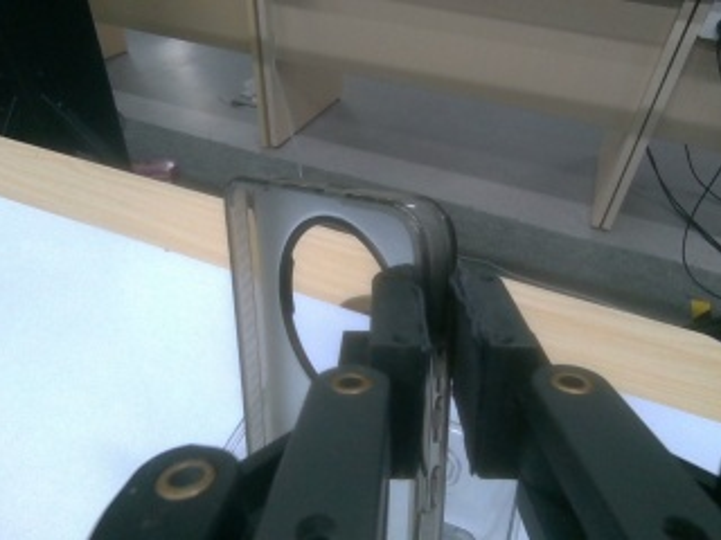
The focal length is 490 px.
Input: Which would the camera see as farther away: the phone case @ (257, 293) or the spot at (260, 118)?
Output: the spot at (260, 118)
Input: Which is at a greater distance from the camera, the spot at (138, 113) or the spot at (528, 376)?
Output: the spot at (138, 113)
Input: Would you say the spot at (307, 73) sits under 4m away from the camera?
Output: yes
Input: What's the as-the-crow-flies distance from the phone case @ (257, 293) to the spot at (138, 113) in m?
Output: ~2.21m
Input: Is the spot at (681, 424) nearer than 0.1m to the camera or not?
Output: no
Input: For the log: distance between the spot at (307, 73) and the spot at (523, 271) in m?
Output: ~1.11m
